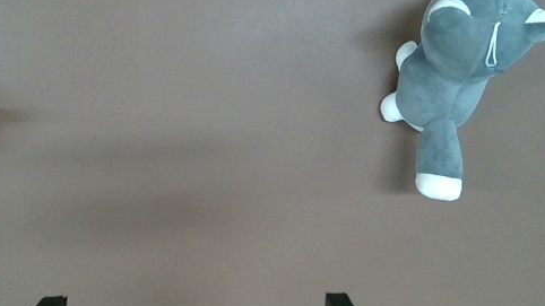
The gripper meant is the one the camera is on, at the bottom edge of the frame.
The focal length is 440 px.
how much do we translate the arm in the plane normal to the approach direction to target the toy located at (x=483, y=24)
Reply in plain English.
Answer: Correction is 11.1 inches right and 5.8 inches up.
